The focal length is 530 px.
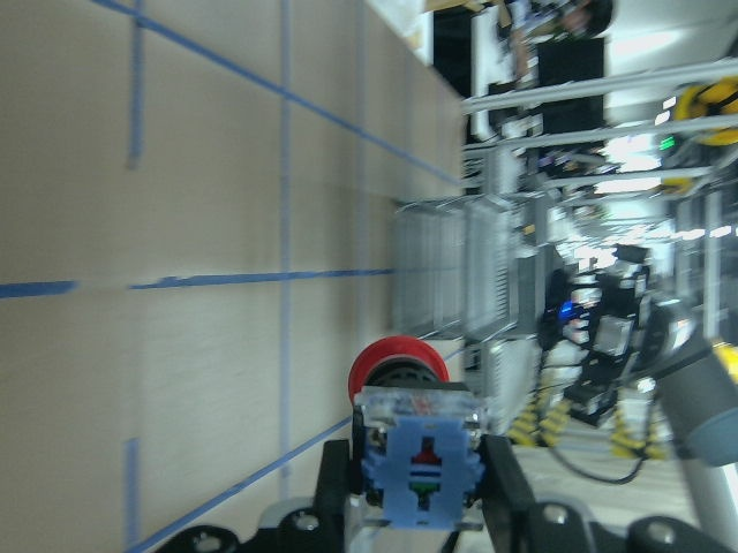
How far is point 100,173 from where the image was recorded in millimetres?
474

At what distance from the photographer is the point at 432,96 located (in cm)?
122.5

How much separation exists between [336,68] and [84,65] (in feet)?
1.507

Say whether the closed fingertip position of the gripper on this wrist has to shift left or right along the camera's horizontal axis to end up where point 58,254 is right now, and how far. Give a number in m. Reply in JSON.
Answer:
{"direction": "left", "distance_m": 0.269}

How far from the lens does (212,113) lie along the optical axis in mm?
606

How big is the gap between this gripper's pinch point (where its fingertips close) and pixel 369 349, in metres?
0.056

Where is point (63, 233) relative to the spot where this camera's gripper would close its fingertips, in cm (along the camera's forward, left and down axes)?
(28.1, 26.7, -9.5)

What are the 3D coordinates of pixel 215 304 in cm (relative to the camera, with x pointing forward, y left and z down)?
(61.1, 17.9, 3.0)

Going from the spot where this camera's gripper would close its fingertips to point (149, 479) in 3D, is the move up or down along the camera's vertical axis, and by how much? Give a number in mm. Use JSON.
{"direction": "down", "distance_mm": 138}

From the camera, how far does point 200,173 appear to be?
0.587 meters

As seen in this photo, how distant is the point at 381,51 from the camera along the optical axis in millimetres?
992

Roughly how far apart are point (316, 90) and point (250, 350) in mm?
400

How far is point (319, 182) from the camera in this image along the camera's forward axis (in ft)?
2.639

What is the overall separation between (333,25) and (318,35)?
5.8 cm

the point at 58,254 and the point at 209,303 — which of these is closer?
the point at 58,254

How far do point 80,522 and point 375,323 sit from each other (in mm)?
584

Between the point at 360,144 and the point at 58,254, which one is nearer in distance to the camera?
the point at 58,254

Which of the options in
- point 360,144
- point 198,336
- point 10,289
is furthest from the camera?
point 360,144

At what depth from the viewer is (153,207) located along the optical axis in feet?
1.740

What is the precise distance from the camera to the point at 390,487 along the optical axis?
5.16 inches

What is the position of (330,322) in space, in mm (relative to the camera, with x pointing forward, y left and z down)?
(828, 65, 67)

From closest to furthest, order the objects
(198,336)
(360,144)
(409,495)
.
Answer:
(409,495) → (198,336) → (360,144)

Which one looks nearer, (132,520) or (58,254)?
(58,254)

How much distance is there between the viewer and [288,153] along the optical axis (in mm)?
735

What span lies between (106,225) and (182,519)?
1.020 feet

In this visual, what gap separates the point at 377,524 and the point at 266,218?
0.596 meters

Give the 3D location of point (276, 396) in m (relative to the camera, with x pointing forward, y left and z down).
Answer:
(0.711, 0.128, 0.157)
